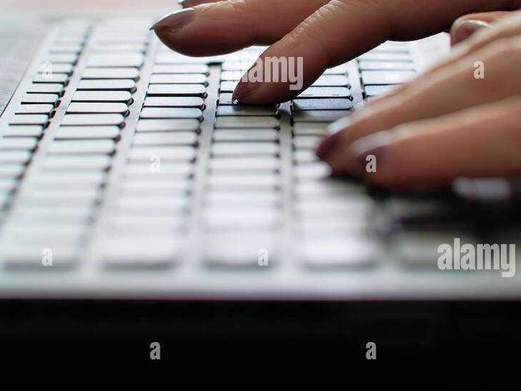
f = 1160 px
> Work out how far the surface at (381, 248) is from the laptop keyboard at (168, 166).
Estimated: 0.055 metres.
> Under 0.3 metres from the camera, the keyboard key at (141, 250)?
Yes
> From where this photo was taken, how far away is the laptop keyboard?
The camera is 0.253 metres from the laptop keyboard.
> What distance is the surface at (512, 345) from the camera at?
The surface at (512, 345) sits about 0.214 metres away.
